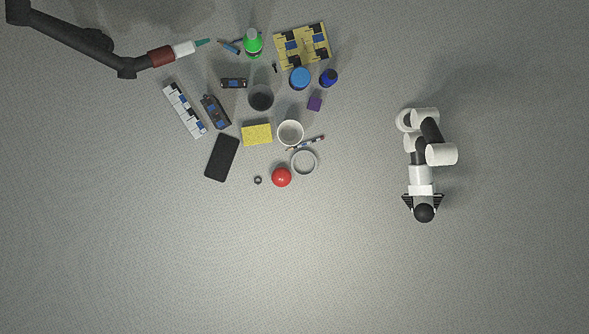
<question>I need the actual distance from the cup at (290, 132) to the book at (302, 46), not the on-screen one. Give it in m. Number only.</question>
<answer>0.30</answer>
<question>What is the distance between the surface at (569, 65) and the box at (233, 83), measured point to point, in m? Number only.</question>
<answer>1.21</answer>
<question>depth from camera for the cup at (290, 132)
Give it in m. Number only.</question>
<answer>1.45</answer>
